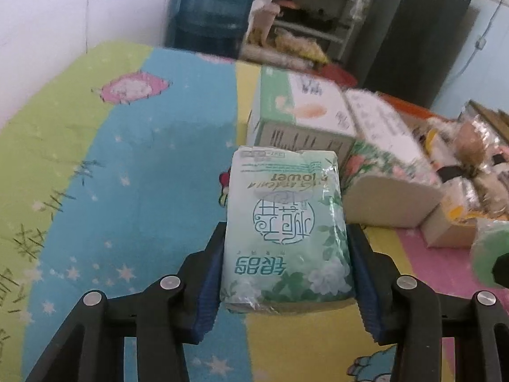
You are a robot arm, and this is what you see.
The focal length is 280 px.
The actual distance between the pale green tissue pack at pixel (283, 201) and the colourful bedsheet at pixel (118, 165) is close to 15 cm.
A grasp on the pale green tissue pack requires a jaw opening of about 5 cm.
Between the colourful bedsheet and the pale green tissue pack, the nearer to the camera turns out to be the pale green tissue pack.
